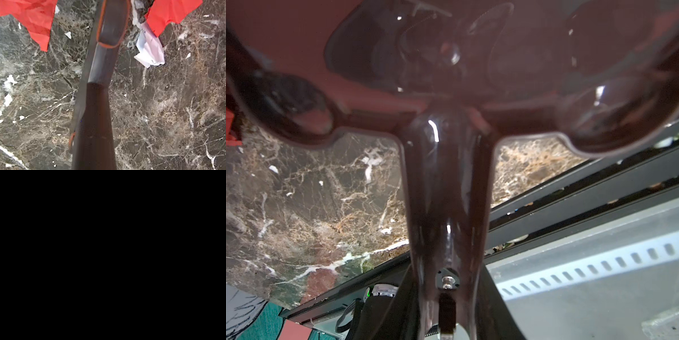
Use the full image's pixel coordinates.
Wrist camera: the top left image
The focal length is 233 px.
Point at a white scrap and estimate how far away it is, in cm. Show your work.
Pixel: (150, 48)
Endpoints: (142, 22), (151, 65)
Apparent span = sqrt((151 - 142)**2 + (65 - 22)**2) = 44 px
Real span ~ 4.6 cm
Distance from the camera = focal length * real span / apparent span = 233 * 4.6 / 44 = 24.4 cm
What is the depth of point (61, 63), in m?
0.27
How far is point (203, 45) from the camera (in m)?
0.31
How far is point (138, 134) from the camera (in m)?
0.36
